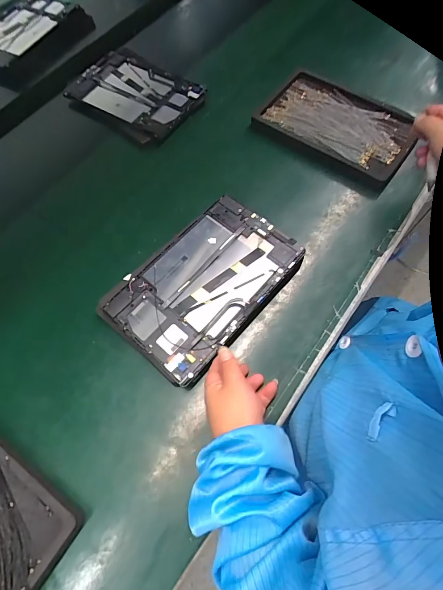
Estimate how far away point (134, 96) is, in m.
0.634
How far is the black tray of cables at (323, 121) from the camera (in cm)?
52.8
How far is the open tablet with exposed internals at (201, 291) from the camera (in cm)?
43.2
